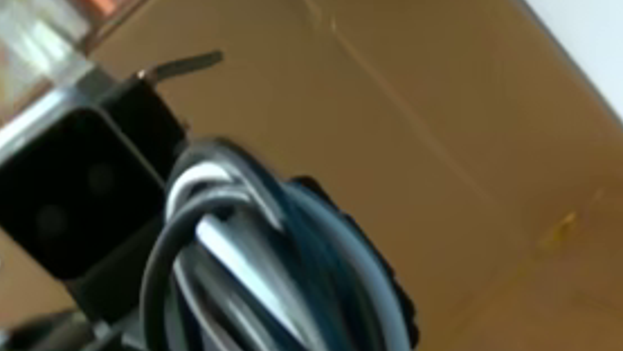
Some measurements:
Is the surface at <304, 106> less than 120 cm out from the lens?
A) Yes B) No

A

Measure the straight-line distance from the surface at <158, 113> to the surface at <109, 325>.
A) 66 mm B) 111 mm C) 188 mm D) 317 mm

A

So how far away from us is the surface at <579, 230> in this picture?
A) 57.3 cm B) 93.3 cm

B

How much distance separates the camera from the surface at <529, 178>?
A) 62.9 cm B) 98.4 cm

B

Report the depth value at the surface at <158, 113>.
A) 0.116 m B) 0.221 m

B

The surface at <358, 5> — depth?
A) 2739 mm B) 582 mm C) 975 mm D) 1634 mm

C

